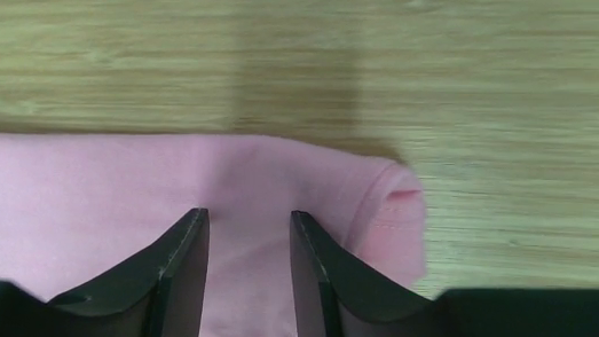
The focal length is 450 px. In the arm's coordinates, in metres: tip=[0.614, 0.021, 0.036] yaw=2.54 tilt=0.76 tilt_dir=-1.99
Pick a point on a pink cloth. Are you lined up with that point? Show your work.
Pink cloth: pixel (38, 212)
Spot straight below the gripper: (250, 215)
Gap right in the picture ≈ -0.085 m
Gap up in the picture ≈ -0.004 m
Picture right, in the arm's axes = (cos(yaw), sin(yaw)) = (cos(2.54), sin(2.54)) = (-0.824, 0.566)
Picture up, in the arm's axes = (-sin(yaw), cos(yaw)) = (-0.566, -0.824)
Move = gap right × picture right + gap up × picture up = -0.085 × (-0.824, 0.566) + (-0.004) × (-0.566, -0.824) = (0.072, -0.045) m
New position = tip + move = (0.614, 0.021) + (0.072, -0.045) = (0.686, -0.024) m
Distance to move = √(0.072² + (-0.045)²) = 0.085 m
Lined up (within 0.02 m)? 0.085 ≥ 0.02, so no
